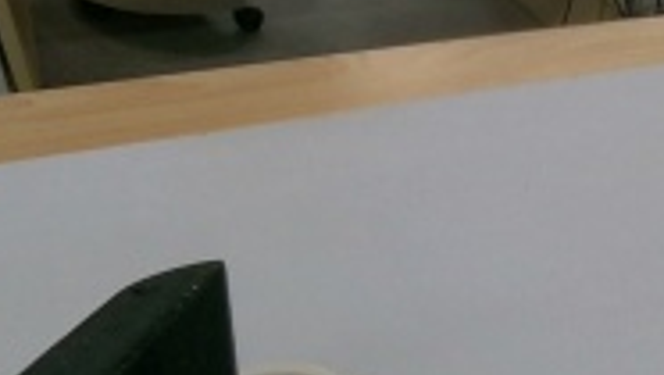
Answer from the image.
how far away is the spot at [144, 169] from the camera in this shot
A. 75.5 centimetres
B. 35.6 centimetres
B
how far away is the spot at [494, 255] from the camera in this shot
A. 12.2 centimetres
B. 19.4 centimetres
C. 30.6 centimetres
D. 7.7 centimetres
C
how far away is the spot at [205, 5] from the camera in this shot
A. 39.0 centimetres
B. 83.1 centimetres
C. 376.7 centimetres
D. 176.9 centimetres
D
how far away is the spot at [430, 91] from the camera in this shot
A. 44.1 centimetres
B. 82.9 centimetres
A
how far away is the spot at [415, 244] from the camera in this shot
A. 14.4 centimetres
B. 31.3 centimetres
B
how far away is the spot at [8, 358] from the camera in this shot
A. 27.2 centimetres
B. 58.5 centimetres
A
